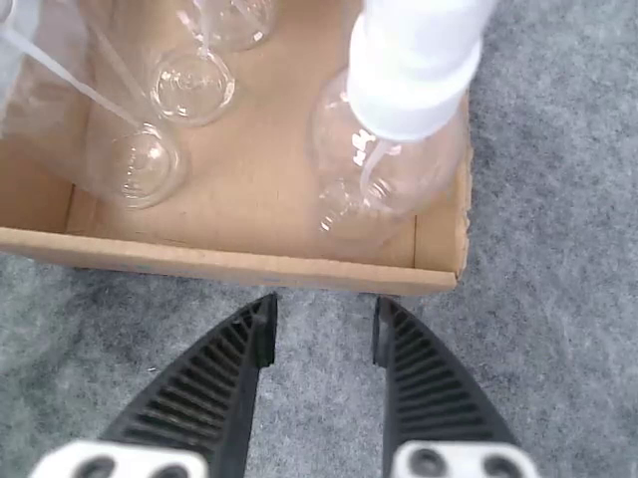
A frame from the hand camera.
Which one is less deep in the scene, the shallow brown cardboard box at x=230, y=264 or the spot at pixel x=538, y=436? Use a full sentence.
Depth-wise, of the shallow brown cardboard box at x=230, y=264 and the spot at pixel x=538, y=436, the nearer is the shallow brown cardboard box at x=230, y=264.
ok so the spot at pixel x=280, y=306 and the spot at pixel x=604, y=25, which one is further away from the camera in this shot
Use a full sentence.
Depth comparison of the spot at pixel x=280, y=306 and the spot at pixel x=604, y=25: the farther is the spot at pixel x=604, y=25.
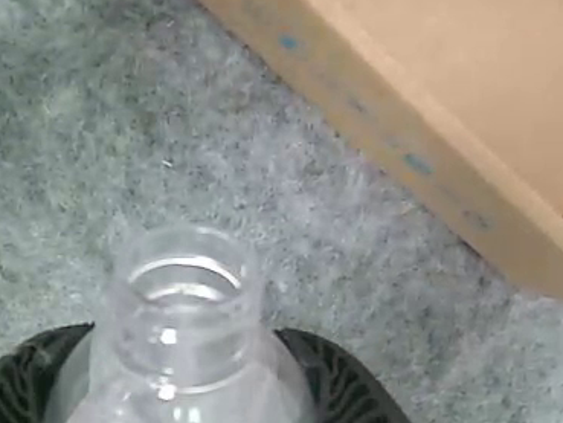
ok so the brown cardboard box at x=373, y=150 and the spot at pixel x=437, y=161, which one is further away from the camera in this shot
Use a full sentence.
Depth comparison of the brown cardboard box at x=373, y=150 and the spot at pixel x=437, y=161: the farther is the brown cardboard box at x=373, y=150.
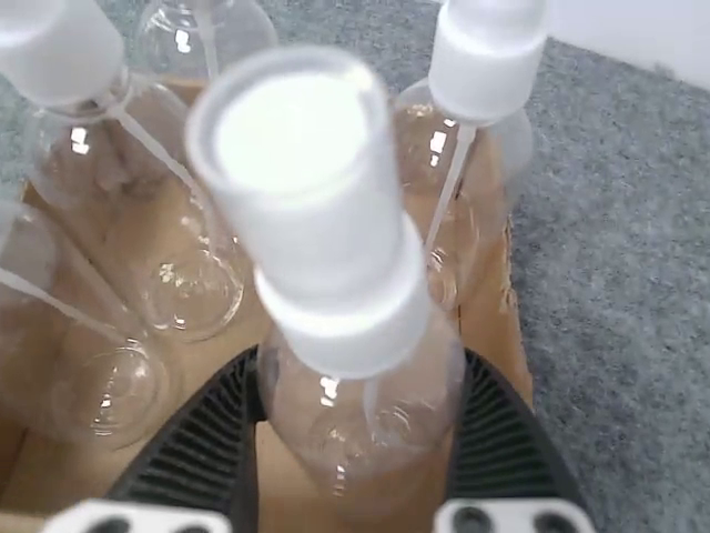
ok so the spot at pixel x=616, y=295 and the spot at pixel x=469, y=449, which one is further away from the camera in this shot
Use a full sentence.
Depth comparison of the spot at pixel x=616, y=295 and the spot at pixel x=469, y=449: the farther is the spot at pixel x=616, y=295.
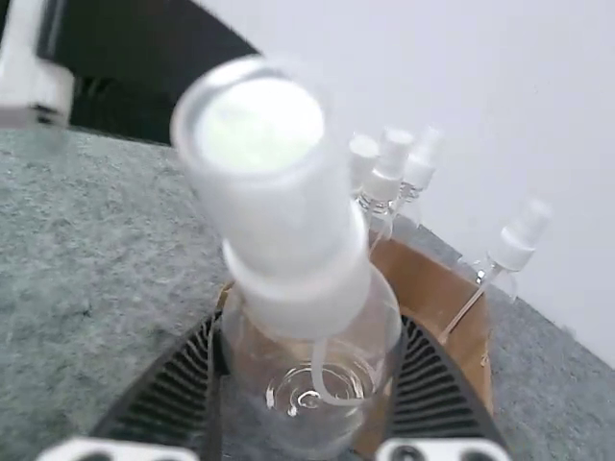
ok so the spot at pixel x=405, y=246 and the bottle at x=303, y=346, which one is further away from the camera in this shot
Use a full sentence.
Depth comparison of the spot at pixel x=405, y=246 and the bottle at x=303, y=346: the farther is the spot at pixel x=405, y=246.
